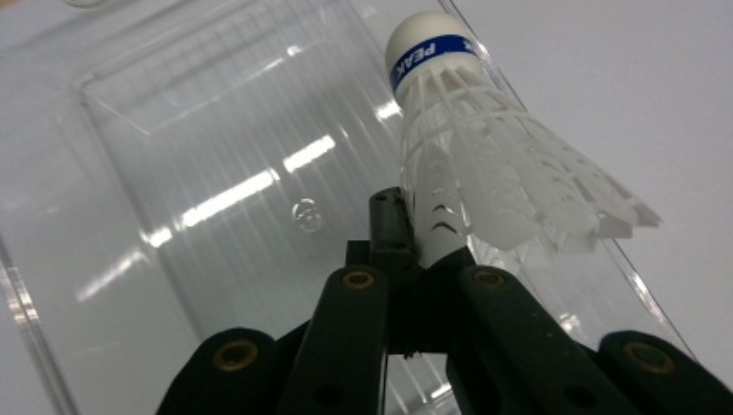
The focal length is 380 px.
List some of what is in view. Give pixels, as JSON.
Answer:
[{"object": "clear plastic tray", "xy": [173, 189]}, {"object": "white shuttlecock", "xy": [484, 163]}]

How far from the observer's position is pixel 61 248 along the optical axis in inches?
7.21

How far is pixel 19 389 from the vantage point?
0.174 meters

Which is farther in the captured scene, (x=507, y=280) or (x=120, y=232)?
(x=120, y=232)

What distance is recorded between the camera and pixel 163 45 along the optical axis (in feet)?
0.653

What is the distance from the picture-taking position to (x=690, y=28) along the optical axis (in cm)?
20.1

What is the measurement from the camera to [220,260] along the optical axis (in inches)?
7.23

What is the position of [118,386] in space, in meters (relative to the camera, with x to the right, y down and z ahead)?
(-0.117, 0.084, 0.175)

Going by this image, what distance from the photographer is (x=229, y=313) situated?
0.591 feet

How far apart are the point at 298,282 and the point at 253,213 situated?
0.135ft

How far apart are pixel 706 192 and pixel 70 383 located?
32.4cm

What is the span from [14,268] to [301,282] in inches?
5.51

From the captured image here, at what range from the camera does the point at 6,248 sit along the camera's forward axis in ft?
0.599

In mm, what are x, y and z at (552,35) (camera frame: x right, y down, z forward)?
(100, -93, 200)

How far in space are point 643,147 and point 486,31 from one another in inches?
3.99

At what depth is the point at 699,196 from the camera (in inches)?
7.41

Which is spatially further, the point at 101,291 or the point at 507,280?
the point at 101,291
